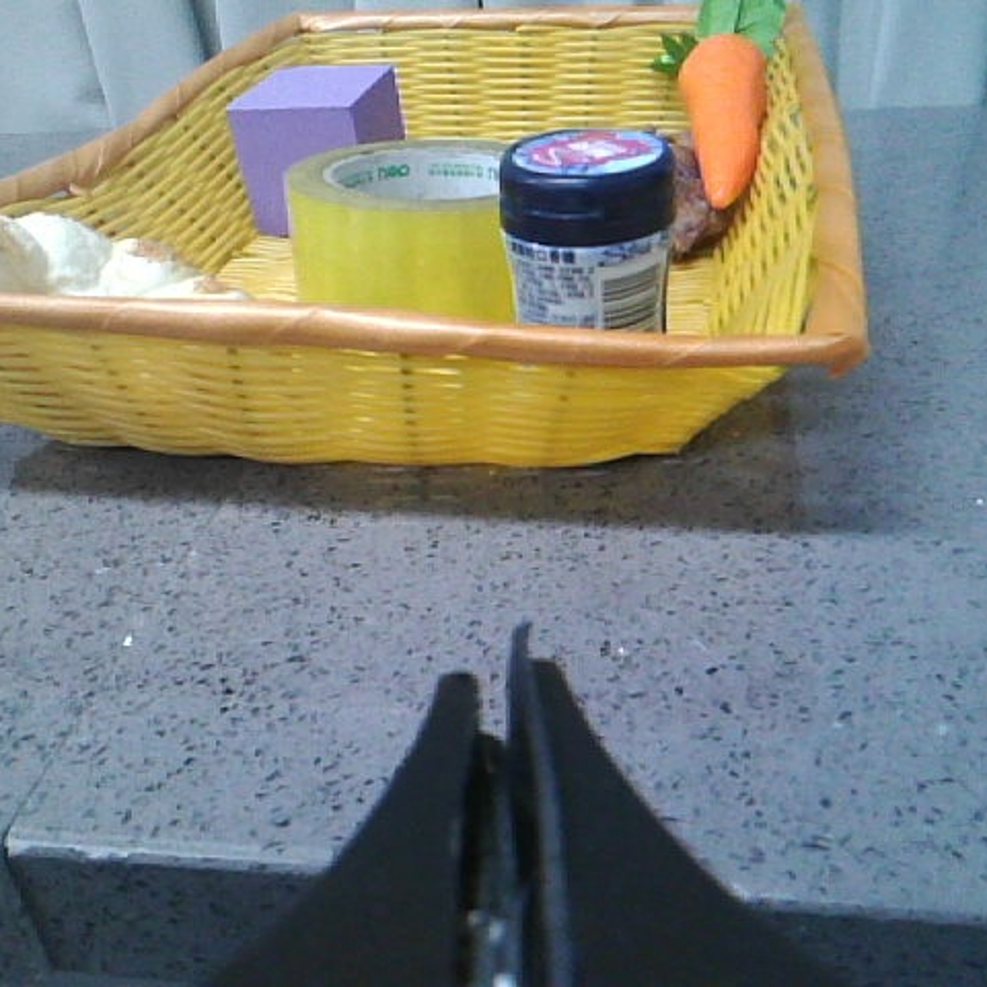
Is the tool tip left of the toy carrot? Yes.
As the gripper's camera sees it, which way, up or down, to aim at the toy carrot? Up.
The purple block is to the right of the end effector, true? No.
What's the lateral misalignment of the dark-lidded jar relative to the jaws? Roughly is fine. Write numbers in words. Two centimetres right.
wrist cam says up or down from the gripper's centerline for the tape? Up.
